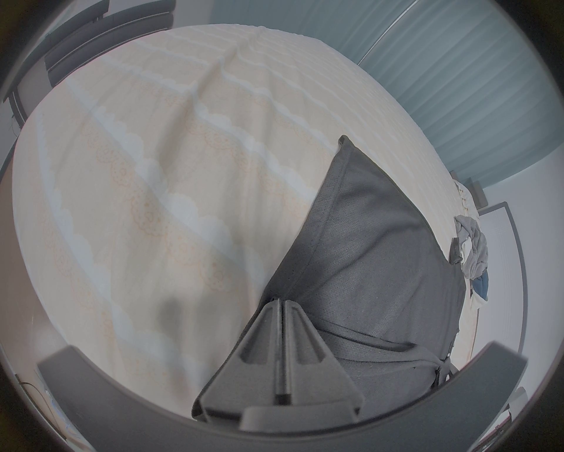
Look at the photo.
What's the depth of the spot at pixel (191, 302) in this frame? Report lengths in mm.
74mm from the camera.
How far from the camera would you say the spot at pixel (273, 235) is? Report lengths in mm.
About 105mm from the camera.
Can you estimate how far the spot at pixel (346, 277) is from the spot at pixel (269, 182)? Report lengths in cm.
9.8cm
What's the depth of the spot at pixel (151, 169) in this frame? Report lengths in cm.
Looks like 7.8cm.
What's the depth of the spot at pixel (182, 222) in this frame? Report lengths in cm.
It's roughly 8.3cm from the lens.
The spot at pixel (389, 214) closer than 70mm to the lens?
no
